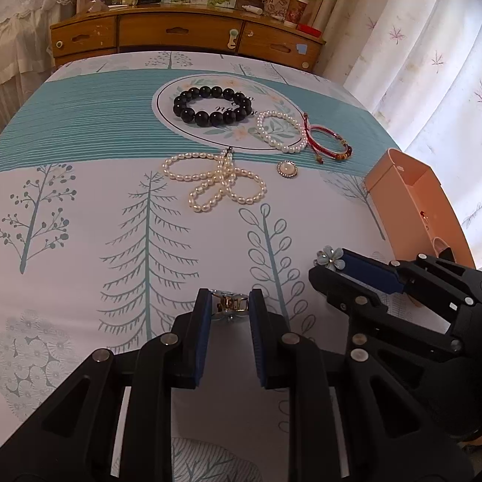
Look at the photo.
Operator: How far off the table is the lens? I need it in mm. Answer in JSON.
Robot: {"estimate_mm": 136}
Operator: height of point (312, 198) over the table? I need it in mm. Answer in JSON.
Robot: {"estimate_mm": 0}
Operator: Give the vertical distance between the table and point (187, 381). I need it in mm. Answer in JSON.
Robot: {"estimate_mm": 52}
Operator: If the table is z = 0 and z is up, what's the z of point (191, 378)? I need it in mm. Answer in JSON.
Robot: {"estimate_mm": 53}
